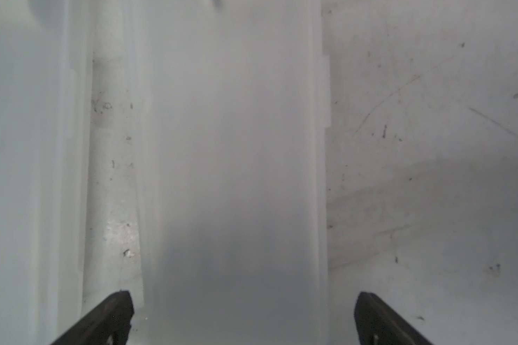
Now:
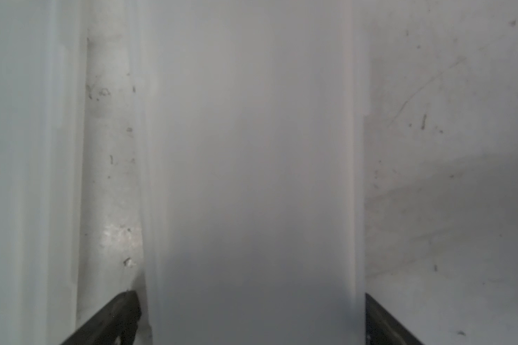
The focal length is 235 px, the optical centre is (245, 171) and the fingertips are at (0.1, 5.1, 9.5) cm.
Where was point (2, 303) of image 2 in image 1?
[19, 290]
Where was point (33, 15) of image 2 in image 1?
[48, 43]
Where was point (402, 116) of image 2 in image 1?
[365, 126]
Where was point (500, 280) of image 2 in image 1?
[455, 271]
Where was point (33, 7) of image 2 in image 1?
[48, 37]
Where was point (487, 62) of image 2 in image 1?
[440, 79]
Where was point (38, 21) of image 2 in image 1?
[53, 48]
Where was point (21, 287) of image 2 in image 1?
[36, 275]
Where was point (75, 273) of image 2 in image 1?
[81, 262]
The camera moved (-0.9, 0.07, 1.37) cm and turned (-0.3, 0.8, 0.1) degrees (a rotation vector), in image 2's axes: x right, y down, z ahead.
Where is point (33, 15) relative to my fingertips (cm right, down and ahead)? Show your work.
Match in image 1: (48, 43)
Lens distortion: small
Without the rotation = (48, 43) rotated by (0.3, -0.8, -0.1) degrees = (42, 40)
Parallax in y = 40 - 15 = 25 px
Pixels from centre = 40 - 171 = -131 px
Depth = (focal length × move down - pixels from centre × move ahead) / parallax = (235 × 0.07 - (-131) × 1.37) / 25 = (16.45 - (-179.47)) / 25 = 195.92 / 25 = 7.8 cm
Right of the camera ≈ -7.1 cm
Down from the camera ≈ -4.9 cm
From the fingertips = (right, down, depth) - fingertips = (-7.1, -4.9, 7.8) - (0.1, 5.1, 9.5) = (-7.2, -10.0, -1.7) cm
Between the fingers? no
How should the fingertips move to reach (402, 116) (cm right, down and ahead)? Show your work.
Match in image 1: (365, 126)
Lens distortion: small
Without the rotation = (365, 126) rotated by (0.3, -0.8, -0.1) degrees = (361, 125)
Parallax in x = 361 - 402 = -41 px
Pixels from centre = 361 - 245 = 116 px
Depth = (focal length × move right - pixels from centre × move ahead) / parallax = (235 × (-0.9) - 116 × 1.37) / (-41) = (-211.5 - 158.92) / (-41) = -370.42 / (-41) = 9.0 cm
Right of the camera = (x - centre x) × depth / focal length = (402 - 245) × 9.0 / 235 = 6.0 cm
Down from the camera = (y - centre y) × depth / focal length = (116 - 171) × 9.0 / 235 = -2.1 cm
From the fingertips = (right, down, depth) - fingertips = (6.0, -2.1, 9.0) - (0.1, 5.1, 9.5) = (5.9, -7.2, -0.5) cm
Between the fingers? no
